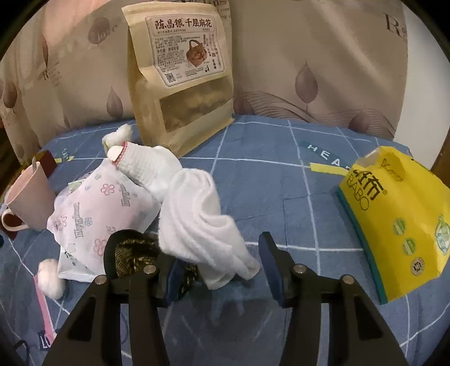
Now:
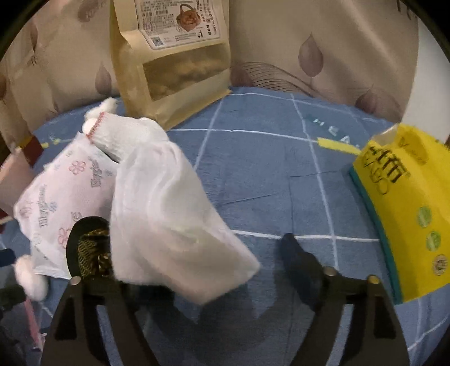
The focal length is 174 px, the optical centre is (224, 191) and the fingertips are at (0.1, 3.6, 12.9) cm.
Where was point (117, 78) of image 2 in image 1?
[133, 107]
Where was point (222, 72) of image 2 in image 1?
[226, 103]
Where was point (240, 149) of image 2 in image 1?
[242, 176]
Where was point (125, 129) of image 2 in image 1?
[146, 157]
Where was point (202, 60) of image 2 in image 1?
[208, 94]
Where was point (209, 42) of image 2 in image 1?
[215, 76]
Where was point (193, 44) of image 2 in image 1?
[201, 78]
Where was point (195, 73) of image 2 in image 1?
[202, 105]
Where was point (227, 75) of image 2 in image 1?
[230, 104]
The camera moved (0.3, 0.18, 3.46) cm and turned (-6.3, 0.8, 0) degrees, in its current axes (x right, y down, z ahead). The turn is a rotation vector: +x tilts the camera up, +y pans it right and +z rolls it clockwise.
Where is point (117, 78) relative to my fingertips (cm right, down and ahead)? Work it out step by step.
Match in image 1: (133, 107)
Lens distortion: too large to triangulate
Depth by eye ~ 15.7 cm
Right of the camera ~ -13.9 cm
Down from the camera ~ -14.7 cm
Offset = (right, down, depth) - fingertips = (-13.9, -14.7, 15.7) - (0.1, 3.6, 12.9) = (-14.0, -18.3, 2.8) cm
Would closing now pinch that exact spot? no
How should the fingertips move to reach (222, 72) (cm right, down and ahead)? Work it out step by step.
Match in image 1: (226, 103)
Lens distortion: too large to triangulate
Depth by eye ~ 23.5 cm
Right of the camera ~ -0.3 cm
Down from the camera ~ -19.4 cm
Offset = (right, down, depth) - fingertips = (-0.3, -19.4, 23.5) - (0.1, 3.6, 12.9) = (-0.4, -23.0, 10.6) cm
Would closing now pinch that exact spot? no
